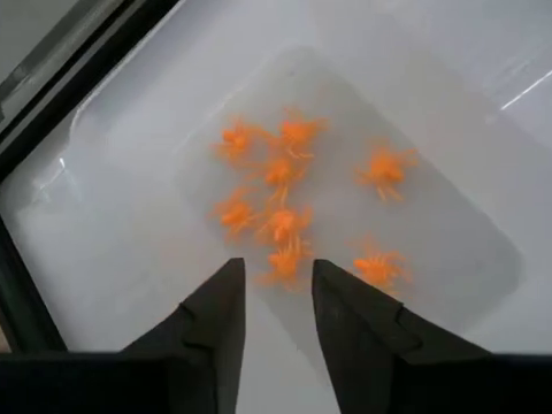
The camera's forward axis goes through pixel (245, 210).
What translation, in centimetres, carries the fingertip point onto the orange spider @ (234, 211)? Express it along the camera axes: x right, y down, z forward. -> [-1.7, -1.9, 9.5]
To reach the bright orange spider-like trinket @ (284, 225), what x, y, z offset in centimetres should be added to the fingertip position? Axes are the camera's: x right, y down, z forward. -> [1.0, -1.1, 8.4]
